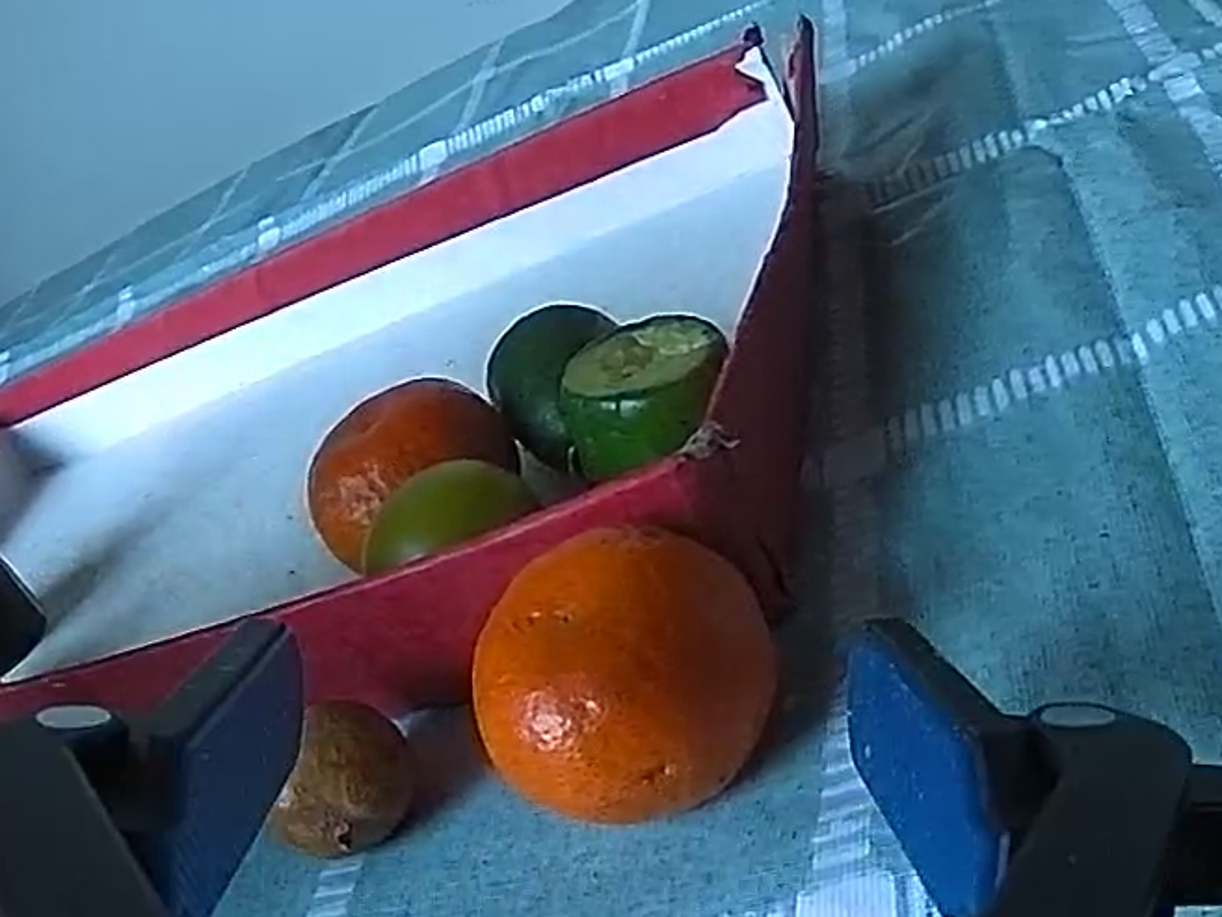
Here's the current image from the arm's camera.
Prompt: Is it wrong to say the large orange at (627,657) isn't to the right of the small brown fruit at (348,793)?
Response: yes

Prompt: If the large orange at (627,657) were pushed directly away from the small brown fruit at (348,793), would it move to the right or left in the image?
Response: right

